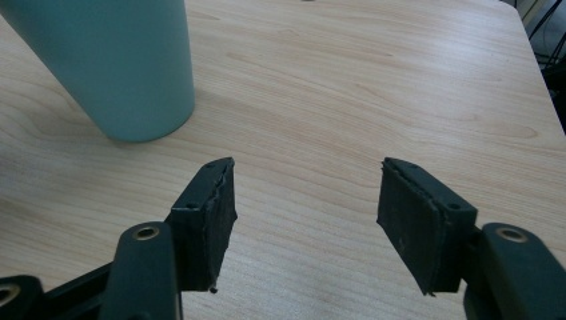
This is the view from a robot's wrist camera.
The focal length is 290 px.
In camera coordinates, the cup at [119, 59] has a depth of 0.142 metres.
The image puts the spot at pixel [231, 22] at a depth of 0.294 metres.
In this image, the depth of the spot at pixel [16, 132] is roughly 0.192 metres.
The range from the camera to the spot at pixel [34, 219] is 0.157 metres.
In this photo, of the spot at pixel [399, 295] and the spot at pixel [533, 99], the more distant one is the spot at pixel [533, 99].
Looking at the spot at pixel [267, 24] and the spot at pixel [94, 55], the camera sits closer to the spot at pixel [94, 55].
